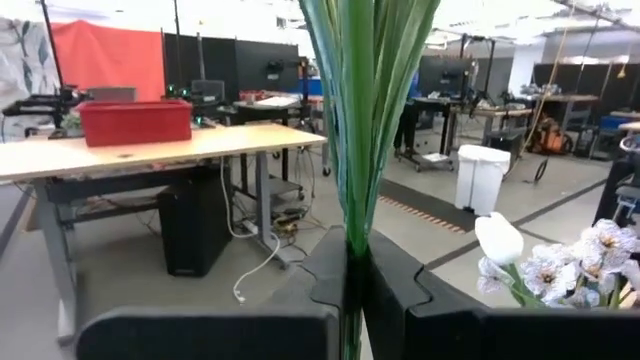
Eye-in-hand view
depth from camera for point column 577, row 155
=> 5.304 m.
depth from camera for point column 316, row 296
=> 0.061 m.
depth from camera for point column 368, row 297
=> 0.084 m.
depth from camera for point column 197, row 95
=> 2.676 m.
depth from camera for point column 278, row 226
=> 2.738 m.
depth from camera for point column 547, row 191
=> 3.850 m.
